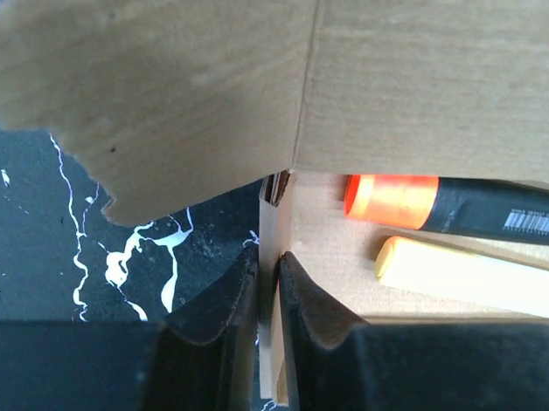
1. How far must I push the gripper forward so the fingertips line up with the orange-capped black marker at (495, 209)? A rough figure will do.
2 cm
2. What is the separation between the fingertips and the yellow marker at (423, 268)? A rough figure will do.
7 cm
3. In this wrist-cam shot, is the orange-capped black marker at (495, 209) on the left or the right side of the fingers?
right
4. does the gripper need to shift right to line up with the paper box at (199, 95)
no
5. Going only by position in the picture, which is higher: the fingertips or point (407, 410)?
the fingertips
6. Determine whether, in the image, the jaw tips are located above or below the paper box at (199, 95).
below
